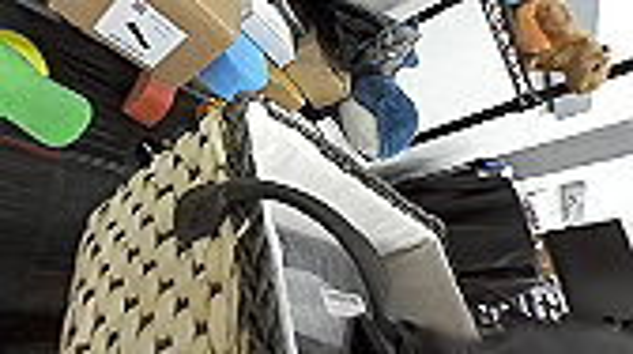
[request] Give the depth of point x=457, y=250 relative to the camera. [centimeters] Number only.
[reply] 143
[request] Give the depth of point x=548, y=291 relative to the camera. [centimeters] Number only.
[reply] 205
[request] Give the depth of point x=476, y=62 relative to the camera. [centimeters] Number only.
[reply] 112
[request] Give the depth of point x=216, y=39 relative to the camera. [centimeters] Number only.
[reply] 44
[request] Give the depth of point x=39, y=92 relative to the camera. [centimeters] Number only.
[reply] 60
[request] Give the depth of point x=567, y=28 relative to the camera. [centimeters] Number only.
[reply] 54
